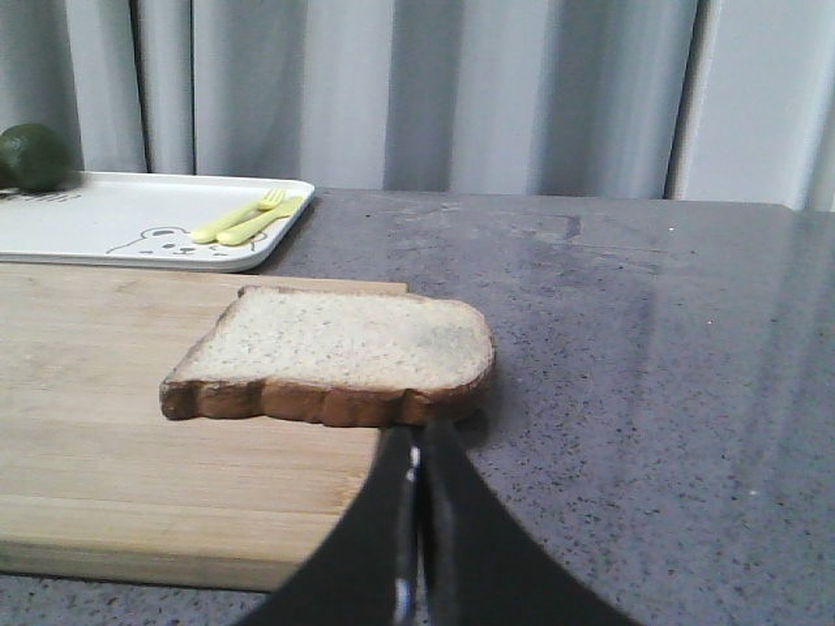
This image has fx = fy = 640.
Operator: Where along the depth axis is the wooden cutting board near (118, 492), counting from the camera? Answer in a sentence.
Robot: That's 22.6 cm.
Operator: Do we move right or left to line up with the wooden cutting board near (118, 492)? Answer in a sentence.
Robot: I'm going with left.
Operator: My hand camera: how far up or down to the wooden cutting board near (118, 492) from my aim? Answer in a sentence.
Robot: You need 7.2 cm down.
